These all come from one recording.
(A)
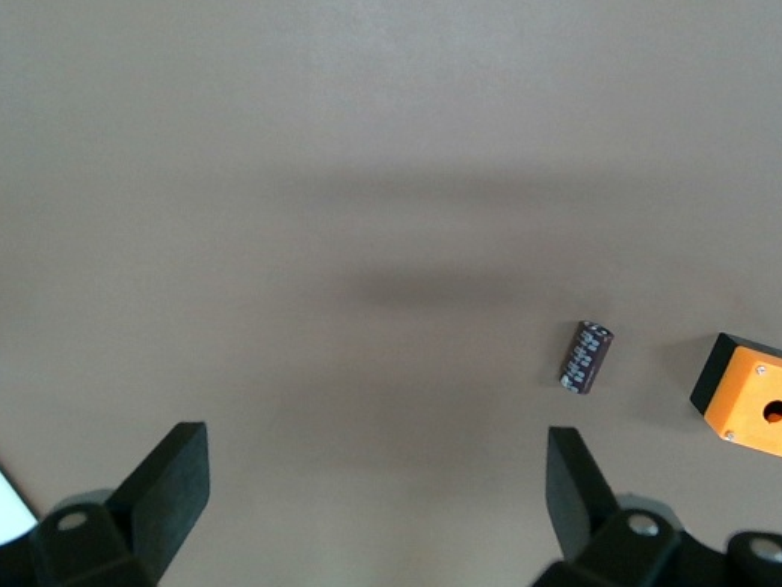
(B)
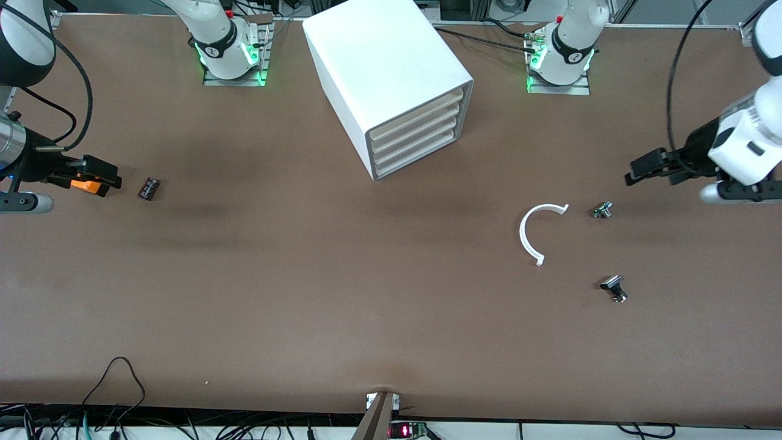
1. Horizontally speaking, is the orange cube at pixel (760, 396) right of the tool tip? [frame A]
yes
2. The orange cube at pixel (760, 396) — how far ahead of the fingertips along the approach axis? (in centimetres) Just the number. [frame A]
31.0
